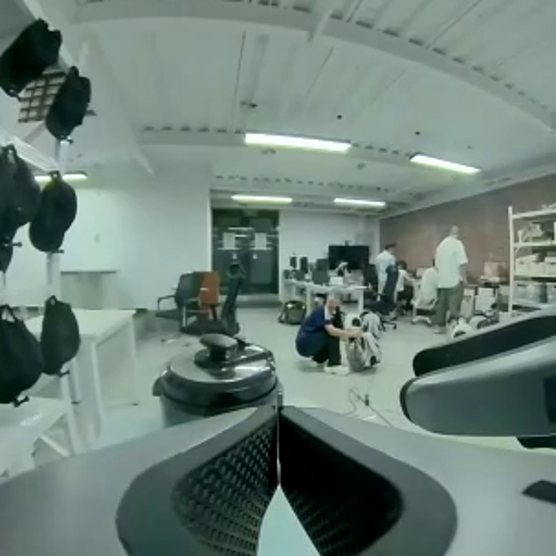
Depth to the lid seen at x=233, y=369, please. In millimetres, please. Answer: 545 mm.
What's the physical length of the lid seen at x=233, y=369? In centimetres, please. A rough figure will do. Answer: 22 cm.
